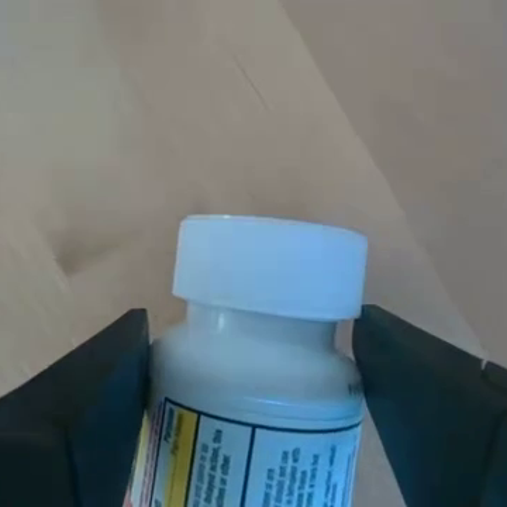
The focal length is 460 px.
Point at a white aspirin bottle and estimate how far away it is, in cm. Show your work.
Pixel: (259, 354)
Edge pixels: (151, 355), (359, 381)
Span in the image = √((359 − 151)² + (381 − 355)²) = 210 px
Actual span ≈ 4.1 cm
Depth = focal length × actual span / span in the image = 460 × 4.1 / 210 = 9.0 cm
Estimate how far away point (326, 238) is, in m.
0.09
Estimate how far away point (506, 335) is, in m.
0.11
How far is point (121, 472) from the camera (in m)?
0.08
